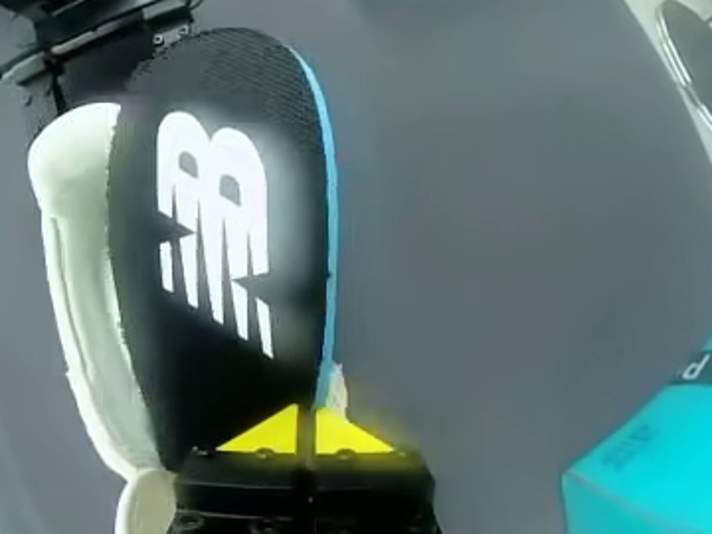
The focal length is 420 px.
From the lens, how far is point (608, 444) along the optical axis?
24.3cm

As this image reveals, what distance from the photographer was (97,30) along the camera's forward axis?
0.539 feet

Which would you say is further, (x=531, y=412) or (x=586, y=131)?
(x=586, y=131)

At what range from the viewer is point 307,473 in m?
0.083

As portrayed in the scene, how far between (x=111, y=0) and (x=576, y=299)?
33.1 cm

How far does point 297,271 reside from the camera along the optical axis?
0.363ft

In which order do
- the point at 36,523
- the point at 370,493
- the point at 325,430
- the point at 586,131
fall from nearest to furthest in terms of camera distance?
the point at 370,493
the point at 325,430
the point at 36,523
the point at 586,131

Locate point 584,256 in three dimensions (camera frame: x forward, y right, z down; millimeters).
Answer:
(259, 159, -6)

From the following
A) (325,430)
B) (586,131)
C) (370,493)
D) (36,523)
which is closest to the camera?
(370,493)

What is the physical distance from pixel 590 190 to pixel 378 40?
181 mm

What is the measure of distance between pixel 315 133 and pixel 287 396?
74mm

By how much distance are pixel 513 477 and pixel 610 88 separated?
309 mm

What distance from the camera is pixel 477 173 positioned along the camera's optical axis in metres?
0.249

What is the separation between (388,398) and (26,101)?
0.266 metres

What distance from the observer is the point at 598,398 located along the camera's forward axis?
0.253m

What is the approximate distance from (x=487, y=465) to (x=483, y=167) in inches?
7.39

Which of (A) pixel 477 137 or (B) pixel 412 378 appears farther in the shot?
(A) pixel 477 137

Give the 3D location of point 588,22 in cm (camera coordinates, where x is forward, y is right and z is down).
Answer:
(28.6, 21.6, -21.4)

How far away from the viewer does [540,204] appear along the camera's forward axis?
0.838ft

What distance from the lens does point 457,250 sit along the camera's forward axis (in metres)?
0.242

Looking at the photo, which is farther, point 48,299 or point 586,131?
point 586,131

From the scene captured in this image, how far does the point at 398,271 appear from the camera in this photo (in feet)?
0.768

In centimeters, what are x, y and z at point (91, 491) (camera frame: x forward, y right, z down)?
(19.0, -15.6, 14.0)
